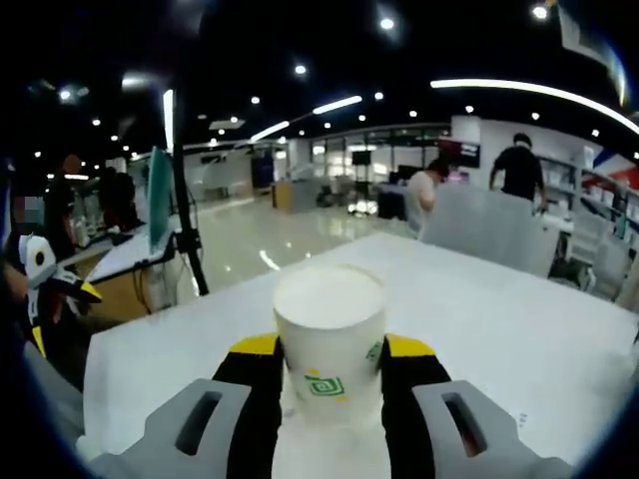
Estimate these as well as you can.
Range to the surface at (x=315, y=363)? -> Close to 0.079 metres.
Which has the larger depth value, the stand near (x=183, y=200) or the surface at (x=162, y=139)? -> The surface at (x=162, y=139) is the more distant one.
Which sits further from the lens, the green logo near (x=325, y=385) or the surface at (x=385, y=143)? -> The surface at (x=385, y=143) is further.
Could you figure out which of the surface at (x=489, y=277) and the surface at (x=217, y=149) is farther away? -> the surface at (x=217, y=149)
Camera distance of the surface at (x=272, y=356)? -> It's 0.081 metres away.
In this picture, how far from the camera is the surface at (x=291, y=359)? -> Close to 0.085 metres.
